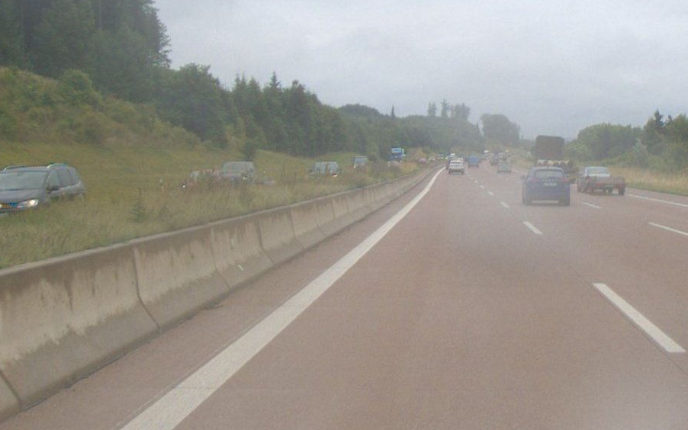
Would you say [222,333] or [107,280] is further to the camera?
[222,333]

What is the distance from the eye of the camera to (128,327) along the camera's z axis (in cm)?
1054

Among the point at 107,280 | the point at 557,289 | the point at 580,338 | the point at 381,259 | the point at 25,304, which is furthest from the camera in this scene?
the point at 381,259

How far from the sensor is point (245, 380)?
9135 millimetres

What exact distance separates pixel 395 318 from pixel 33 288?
466 cm

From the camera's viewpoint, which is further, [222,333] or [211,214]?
[211,214]

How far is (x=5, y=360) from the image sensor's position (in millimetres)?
8092

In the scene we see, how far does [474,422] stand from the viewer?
7.53 meters

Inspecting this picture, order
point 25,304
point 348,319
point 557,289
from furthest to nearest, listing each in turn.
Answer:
point 557,289, point 348,319, point 25,304

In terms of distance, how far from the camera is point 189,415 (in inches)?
309

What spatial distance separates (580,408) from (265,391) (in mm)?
2191

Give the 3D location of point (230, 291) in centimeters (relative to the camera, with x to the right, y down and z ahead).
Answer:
(-130, 85, 1470)

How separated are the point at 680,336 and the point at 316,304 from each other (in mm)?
4444

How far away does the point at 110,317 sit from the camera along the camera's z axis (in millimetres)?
10291

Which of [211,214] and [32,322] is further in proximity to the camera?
[211,214]

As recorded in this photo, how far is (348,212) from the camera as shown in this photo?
31.3 m

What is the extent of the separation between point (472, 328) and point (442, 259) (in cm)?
859

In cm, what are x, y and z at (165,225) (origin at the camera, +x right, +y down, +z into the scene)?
(-186, 10, 1328)

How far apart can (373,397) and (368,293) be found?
6842mm

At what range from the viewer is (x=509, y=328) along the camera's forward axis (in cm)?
1166

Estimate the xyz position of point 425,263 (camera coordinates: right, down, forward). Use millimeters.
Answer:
(1287, 724, 19396)

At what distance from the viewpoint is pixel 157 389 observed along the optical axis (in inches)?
345

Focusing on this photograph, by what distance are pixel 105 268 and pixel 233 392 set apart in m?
2.15
